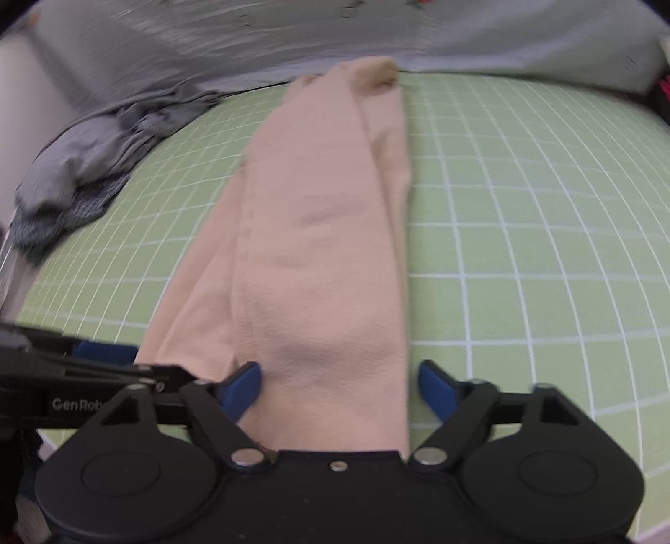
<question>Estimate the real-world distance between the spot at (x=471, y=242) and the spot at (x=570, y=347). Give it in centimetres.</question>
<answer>around 10.0 cm</answer>
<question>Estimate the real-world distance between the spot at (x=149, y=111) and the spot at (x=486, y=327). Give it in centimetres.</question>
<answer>around 66.6 cm</answer>
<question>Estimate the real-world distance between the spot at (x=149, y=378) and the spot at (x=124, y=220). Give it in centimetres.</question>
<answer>around 32.4 cm</answer>
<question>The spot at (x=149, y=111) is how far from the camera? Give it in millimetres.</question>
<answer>around 455 mm</answer>
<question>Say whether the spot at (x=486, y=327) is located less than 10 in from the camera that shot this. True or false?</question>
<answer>true</answer>
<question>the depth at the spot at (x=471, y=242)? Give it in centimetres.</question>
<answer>around 20.5 cm</answer>
